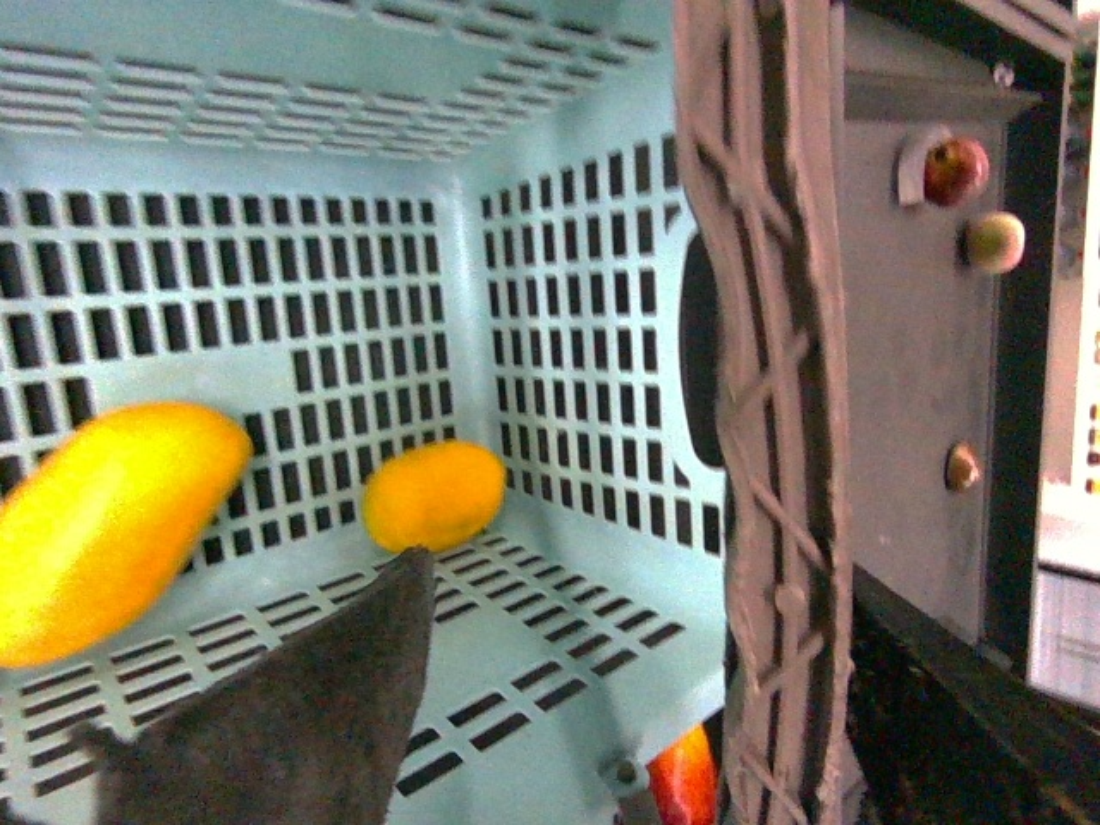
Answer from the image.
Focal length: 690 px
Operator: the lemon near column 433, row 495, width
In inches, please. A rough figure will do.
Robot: 3 inches
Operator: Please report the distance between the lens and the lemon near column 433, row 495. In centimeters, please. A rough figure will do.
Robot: 36 centimeters
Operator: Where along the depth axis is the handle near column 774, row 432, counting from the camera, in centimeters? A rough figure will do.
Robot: 8 centimeters
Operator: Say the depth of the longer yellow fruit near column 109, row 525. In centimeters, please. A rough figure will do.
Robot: 26 centimeters
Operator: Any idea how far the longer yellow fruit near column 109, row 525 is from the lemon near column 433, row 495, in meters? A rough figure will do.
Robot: 0.15 meters
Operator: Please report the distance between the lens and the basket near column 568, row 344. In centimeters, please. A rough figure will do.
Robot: 36 centimeters
